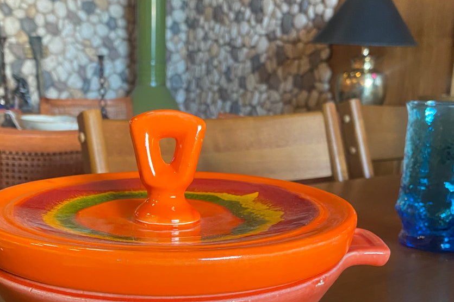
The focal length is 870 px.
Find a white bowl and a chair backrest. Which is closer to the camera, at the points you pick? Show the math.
White bowl: at (48, 122), depth ~ 248.1 cm
Chair backrest: at (235, 146), depth ~ 161.3 cm
Compare the depths: 161.3 < 248.1
Closer to the camera: chair backrest
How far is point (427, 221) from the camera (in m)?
1.280
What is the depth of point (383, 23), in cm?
263.6
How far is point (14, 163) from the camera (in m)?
1.987
